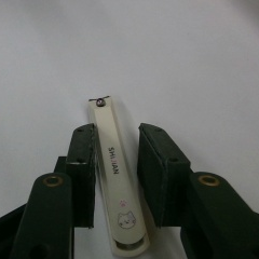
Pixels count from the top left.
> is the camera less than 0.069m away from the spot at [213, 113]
No.
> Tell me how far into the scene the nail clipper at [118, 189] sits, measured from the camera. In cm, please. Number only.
9.6
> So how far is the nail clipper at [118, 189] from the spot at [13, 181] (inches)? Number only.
2.0
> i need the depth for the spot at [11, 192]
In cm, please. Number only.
10.2
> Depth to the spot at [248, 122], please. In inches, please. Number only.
4.9
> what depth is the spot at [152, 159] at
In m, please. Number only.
0.078
